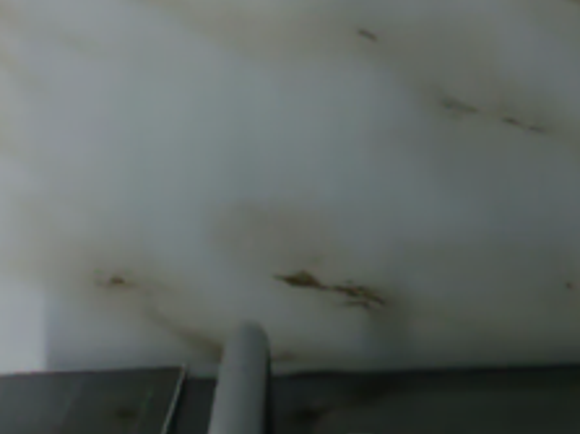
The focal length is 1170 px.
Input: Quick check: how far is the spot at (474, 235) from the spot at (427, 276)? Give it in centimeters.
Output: about 2.5 cm
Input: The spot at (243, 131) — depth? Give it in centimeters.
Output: about 46.4 cm
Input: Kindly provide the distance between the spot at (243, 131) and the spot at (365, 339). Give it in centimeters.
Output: about 9.7 cm
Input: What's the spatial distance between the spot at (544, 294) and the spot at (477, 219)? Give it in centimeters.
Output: about 4.1 cm
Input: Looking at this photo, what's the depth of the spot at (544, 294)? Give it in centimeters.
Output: about 47.5 cm
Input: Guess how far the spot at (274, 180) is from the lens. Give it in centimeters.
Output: about 46.7 cm
